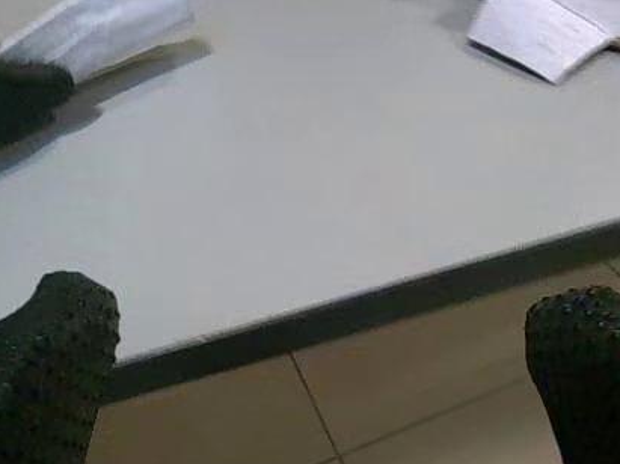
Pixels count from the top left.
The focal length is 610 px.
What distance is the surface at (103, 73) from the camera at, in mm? around 257 millimetres
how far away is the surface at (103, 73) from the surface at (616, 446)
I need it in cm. around 23.8 centimetres
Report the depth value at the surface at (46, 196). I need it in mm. around 205 millimetres
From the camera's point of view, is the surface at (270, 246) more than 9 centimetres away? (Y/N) Y
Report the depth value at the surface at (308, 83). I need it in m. around 0.234 metres
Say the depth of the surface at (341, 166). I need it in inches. around 7.8 inches
